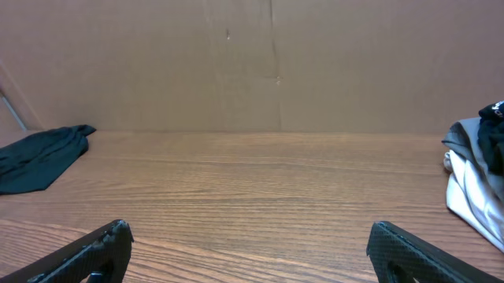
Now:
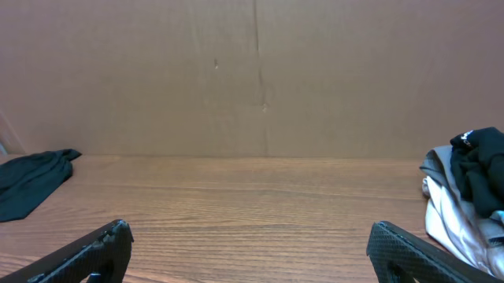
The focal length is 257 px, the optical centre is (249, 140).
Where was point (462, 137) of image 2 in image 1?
[493, 107]
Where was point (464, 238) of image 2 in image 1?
[489, 213]
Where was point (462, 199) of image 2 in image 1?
[490, 172]
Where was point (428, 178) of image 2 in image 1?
[450, 152]
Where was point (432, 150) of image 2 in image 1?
[457, 123]
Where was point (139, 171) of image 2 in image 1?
[152, 146]
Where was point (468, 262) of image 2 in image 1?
[493, 237]
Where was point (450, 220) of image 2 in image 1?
[474, 195]
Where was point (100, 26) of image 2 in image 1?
out of view
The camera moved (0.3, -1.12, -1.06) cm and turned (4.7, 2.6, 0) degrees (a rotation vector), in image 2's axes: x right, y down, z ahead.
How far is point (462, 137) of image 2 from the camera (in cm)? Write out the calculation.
Same point in image 1: (493, 107)
Lens distortion: small
With the camera's turn undone = (493, 107) rotated by (-4.7, -2.6, 0) degrees = (470, 129)
Shift in x = 470 - 462 = 8 px, too small to triangulate
Estimated depth: about 36.5 cm
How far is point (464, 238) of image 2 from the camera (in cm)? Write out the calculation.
Same point in image 1: (489, 213)
Lens distortion: small
With the camera's turn undone = (489, 213) rotated by (-4.7, -2.6, 0) degrees = (474, 233)
Shift in x = 474 - 464 = 10 px
Pixels from centre = 474 - 249 = 225 px
Depth = (focal length * move right - pixels from centre * move ahead) / shift = (257 * 0.3 - 225 * (-1.06)) / 10 = (77.1 - (-238.5)) / 10 = 315.6 / 10 = 31.6 cm
